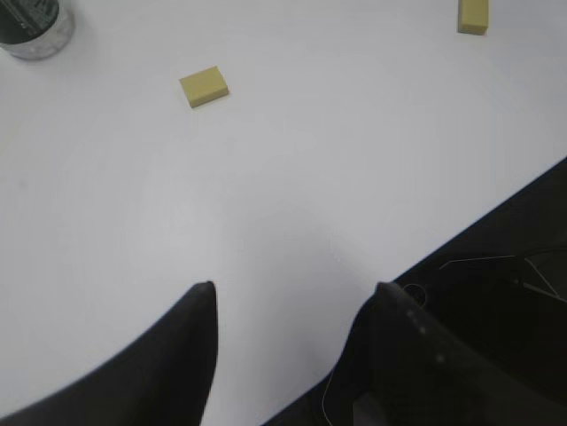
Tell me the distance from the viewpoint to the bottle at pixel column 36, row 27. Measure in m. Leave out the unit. 0.323
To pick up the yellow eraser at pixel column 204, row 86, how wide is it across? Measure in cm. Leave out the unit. 3.1
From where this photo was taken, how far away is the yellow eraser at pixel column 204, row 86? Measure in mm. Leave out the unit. 336
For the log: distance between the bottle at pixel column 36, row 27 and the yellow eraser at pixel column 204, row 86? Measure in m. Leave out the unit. 0.127
